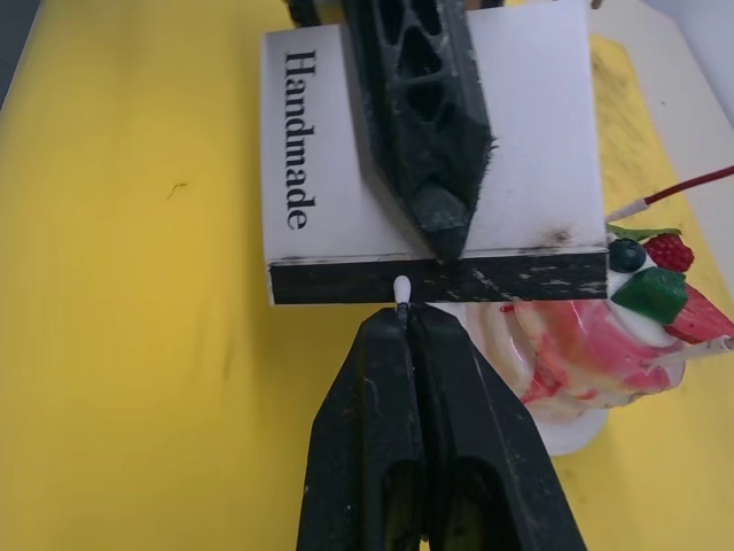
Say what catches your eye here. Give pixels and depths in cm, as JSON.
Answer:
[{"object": "match", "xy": [400, 289], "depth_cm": 10.9}]

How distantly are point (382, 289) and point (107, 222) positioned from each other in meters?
0.123

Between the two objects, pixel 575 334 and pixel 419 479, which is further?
pixel 575 334

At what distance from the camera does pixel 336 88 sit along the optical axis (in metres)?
0.113

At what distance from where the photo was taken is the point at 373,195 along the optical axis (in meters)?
0.109

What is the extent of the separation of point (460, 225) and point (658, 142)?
452mm

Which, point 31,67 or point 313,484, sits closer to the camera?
point 313,484

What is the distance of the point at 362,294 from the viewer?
114 mm

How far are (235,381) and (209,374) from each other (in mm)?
10

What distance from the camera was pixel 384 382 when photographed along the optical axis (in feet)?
0.227

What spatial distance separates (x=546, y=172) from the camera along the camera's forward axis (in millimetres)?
103

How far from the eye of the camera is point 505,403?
6.9cm

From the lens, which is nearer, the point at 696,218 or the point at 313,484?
the point at 313,484

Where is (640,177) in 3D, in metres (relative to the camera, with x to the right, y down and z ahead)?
(0.241, -0.084, 0.392)

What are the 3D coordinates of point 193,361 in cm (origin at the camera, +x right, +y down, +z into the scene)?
(-6.5, 3.3, 16.6)

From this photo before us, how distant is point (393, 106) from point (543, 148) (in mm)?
36

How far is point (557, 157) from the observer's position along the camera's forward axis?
10.3cm

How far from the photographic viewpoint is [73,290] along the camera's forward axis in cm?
15.8
